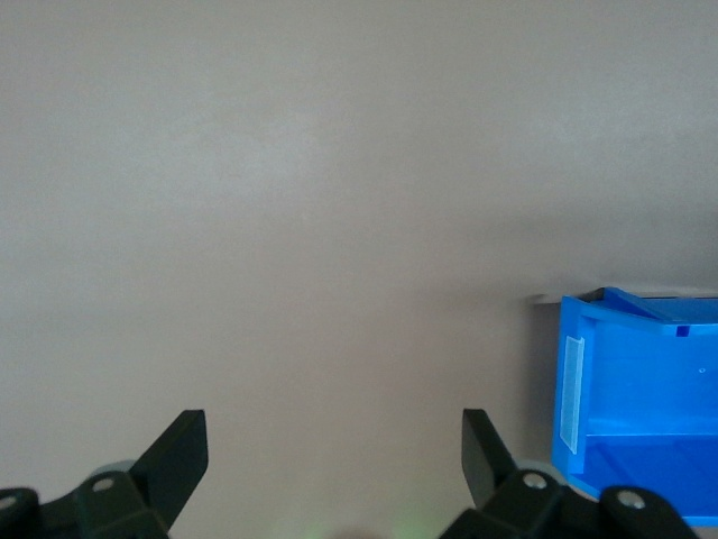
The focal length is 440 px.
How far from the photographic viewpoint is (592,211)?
562 mm

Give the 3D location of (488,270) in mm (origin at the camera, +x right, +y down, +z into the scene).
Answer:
(171, -6, 587)

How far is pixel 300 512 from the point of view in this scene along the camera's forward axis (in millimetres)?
683

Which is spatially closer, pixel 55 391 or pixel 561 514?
pixel 561 514

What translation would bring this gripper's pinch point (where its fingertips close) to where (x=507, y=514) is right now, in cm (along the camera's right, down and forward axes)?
(4.1, -1.2, -7.4)

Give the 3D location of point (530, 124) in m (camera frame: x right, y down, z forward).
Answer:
(0.212, -0.190, 0.547)

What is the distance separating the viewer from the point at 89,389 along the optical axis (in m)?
0.663

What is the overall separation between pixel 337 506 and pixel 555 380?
38.5cm

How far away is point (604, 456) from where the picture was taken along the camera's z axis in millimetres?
591

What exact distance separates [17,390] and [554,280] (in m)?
0.820

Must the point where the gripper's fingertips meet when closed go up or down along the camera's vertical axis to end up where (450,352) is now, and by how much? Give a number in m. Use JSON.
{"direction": "down", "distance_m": 0.047}

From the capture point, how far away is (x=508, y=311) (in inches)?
23.48

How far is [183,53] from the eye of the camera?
1.828ft

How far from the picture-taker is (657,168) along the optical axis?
546 mm

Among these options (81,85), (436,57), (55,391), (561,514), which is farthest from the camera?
(55,391)

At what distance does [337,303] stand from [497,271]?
8.81 inches

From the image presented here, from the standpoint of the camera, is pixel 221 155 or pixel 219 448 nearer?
pixel 221 155

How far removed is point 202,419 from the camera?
5.96 inches

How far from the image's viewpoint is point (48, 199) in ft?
1.996

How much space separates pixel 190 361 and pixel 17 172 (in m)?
0.356

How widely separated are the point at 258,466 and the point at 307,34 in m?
0.620

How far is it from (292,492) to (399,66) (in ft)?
2.086

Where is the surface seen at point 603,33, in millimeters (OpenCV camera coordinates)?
(291, -291, 520)

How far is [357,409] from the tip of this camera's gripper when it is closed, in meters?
0.495

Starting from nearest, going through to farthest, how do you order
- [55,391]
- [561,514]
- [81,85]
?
[561,514] → [81,85] → [55,391]

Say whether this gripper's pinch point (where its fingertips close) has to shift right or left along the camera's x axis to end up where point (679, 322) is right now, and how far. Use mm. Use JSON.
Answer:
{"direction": "right", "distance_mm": 337}

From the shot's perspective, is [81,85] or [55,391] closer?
[81,85]
